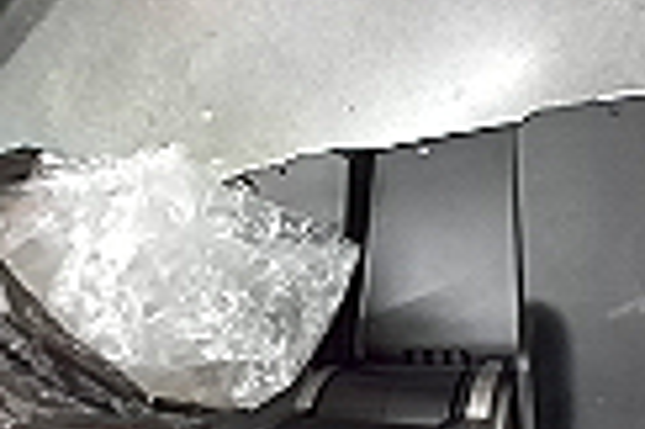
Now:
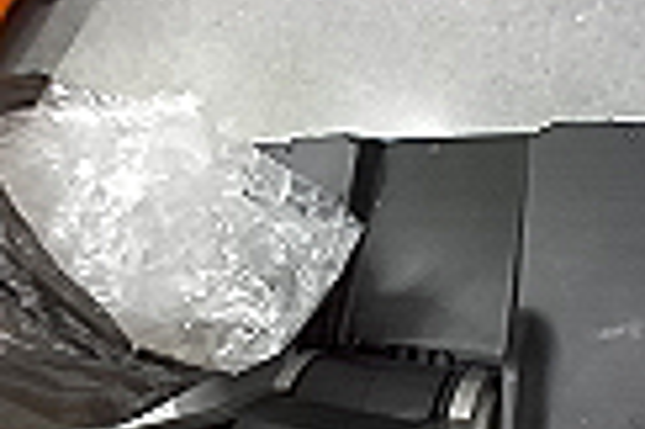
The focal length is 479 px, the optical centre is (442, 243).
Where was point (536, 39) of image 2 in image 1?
out of view
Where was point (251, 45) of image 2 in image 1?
out of view
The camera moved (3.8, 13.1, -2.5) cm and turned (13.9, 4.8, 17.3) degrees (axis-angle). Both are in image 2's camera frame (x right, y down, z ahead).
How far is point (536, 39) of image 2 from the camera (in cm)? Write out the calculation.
Same point in image 1: out of view, so can't triangulate
Depth ≈ 74.0 cm
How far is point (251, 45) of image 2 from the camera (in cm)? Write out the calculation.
Same point in image 1: out of view, so can't triangulate
Depth ≈ 93.5 cm
